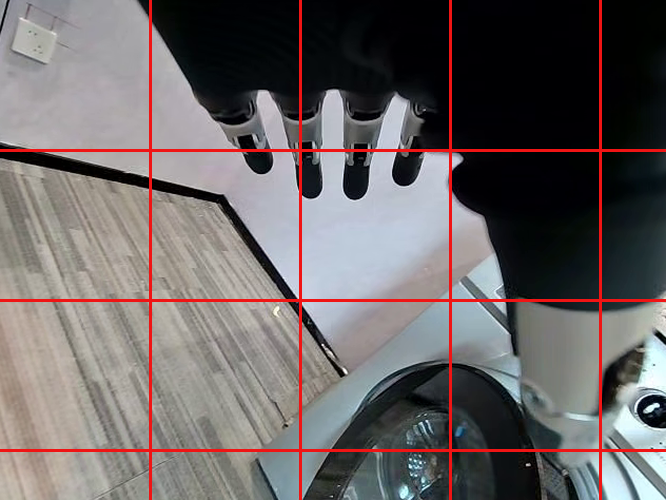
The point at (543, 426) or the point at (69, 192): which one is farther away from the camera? the point at (69, 192)
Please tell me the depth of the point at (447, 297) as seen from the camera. 57.9 cm
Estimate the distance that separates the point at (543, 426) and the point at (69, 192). 125.3 cm
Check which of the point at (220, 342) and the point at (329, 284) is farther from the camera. the point at (329, 284)
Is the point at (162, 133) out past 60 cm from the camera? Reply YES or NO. YES
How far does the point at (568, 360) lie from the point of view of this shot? 7.3 cm
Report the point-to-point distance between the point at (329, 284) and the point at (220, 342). 44.1 cm
